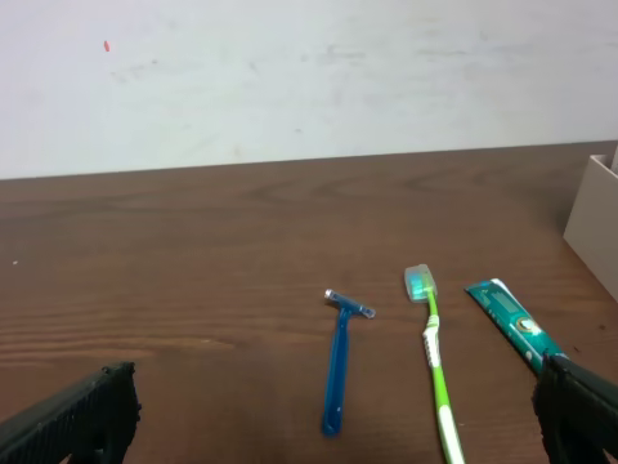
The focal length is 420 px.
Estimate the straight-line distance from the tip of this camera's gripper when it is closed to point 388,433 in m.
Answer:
0.19

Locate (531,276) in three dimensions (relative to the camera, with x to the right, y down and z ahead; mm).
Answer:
(204, 41, 375)

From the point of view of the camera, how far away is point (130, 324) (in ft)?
1.16

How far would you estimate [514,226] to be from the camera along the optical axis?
446 mm

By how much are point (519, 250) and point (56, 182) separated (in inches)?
23.58

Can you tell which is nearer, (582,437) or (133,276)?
(582,437)

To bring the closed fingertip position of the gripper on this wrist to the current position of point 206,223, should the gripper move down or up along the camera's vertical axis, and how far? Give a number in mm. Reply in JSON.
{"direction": "up", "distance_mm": 43}

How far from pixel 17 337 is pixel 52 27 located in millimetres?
370

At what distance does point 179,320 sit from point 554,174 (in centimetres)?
50.0

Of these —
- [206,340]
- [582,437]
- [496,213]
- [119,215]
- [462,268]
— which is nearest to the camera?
[582,437]

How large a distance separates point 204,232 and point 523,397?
342mm

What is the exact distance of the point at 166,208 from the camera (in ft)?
1.69

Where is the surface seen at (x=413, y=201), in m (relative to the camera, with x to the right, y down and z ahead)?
(0.127, -0.037, 0.502)

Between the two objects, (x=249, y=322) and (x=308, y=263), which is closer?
(x=249, y=322)

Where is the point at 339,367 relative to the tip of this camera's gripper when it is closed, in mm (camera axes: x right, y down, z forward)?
(18, 63, 203)

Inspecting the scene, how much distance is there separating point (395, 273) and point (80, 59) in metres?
0.46

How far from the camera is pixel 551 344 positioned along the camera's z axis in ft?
0.94

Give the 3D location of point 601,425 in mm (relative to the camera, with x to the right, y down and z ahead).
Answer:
(48, 32, 66)

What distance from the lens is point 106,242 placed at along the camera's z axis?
1.506 feet

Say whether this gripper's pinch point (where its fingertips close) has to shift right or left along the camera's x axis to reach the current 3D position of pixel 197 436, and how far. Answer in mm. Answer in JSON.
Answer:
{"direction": "left", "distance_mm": 73}

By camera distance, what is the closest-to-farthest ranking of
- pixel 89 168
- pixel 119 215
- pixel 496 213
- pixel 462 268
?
pixel 462 268 < pixel 496 213 < pixel 119 215 < pixel 89 168

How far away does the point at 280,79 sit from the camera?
551 millimetres

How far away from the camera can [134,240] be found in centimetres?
46.1

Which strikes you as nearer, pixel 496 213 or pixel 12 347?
pixel 12 347

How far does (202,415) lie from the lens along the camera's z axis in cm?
27.7

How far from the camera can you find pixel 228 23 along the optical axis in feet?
1.68

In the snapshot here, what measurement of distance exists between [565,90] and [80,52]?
2.131 feet
